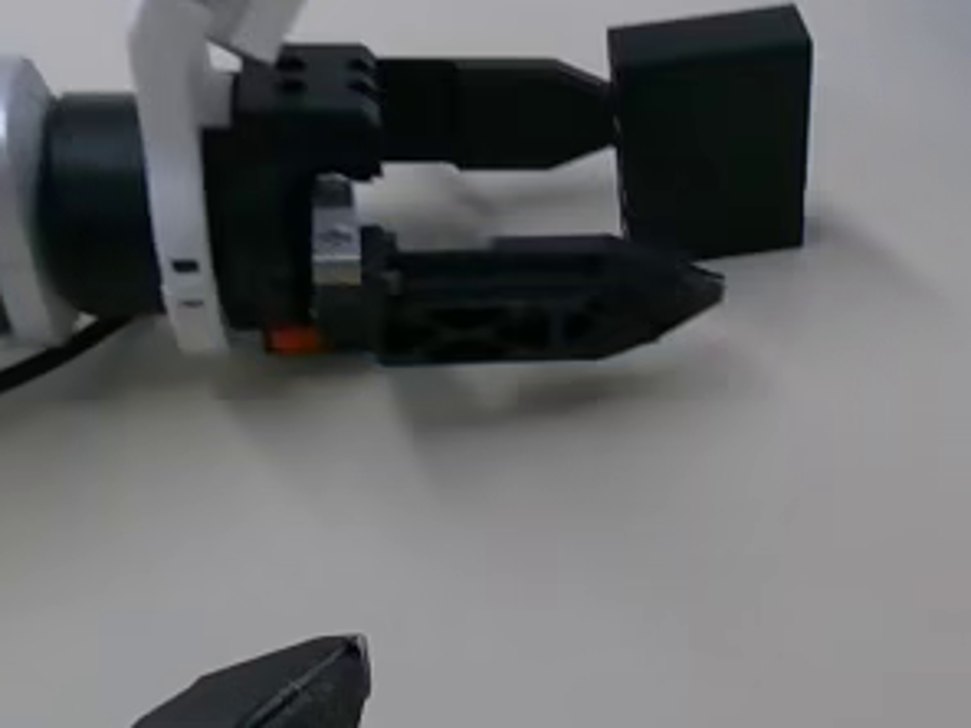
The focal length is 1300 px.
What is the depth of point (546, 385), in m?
0.29
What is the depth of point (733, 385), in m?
0.29
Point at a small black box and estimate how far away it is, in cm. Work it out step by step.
Pixel: (710, 129)
Edges: (707, 17), (725, 255)
Apparent size = √((725 − 707)² + (255 − 17)²) = 239 px
True size ≈ 5.6 cm
Depth = focal length × true size / apparent size = 1300 × 5.6 / 239 = 30.5 cm
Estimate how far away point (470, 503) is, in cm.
26.8
